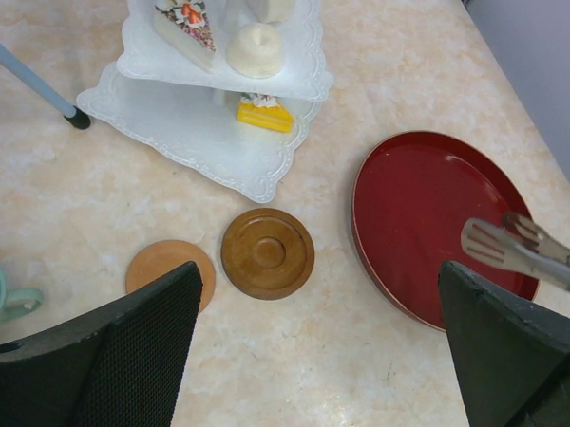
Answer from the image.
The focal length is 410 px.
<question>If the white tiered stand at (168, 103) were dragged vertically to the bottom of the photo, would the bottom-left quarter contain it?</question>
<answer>yes</answer>
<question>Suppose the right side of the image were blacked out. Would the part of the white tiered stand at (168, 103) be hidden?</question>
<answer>no</answer>
